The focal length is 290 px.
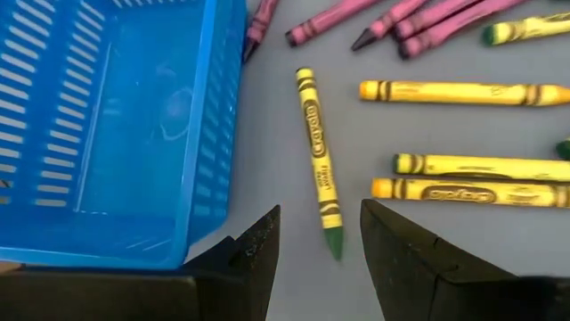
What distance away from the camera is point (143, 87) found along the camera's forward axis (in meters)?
0.163

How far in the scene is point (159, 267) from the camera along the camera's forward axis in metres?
0.079

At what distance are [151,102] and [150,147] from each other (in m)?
0.026

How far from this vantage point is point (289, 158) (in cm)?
13.9

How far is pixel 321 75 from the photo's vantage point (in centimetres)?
14.4

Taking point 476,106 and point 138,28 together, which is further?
point 138,28

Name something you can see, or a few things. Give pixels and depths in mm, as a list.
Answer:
- yellow crayon [318, 152]: 133 mm

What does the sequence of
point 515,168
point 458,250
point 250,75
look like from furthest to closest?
point 250,75, point 515,168, point 458,250

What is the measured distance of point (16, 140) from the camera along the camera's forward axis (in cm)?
13.2

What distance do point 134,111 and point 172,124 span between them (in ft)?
0.087

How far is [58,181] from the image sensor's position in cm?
14.8

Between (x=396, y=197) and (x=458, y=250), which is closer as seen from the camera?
(x=458, y=250)

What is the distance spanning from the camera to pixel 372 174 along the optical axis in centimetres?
13.0

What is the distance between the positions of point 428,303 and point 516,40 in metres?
0.131

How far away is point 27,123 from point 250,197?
4.41 inches

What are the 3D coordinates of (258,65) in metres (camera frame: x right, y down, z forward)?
(-0.015, -0.051, 0.152)

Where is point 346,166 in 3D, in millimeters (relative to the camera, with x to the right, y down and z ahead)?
(27, 1, 133)

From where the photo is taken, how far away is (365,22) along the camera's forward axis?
145mm
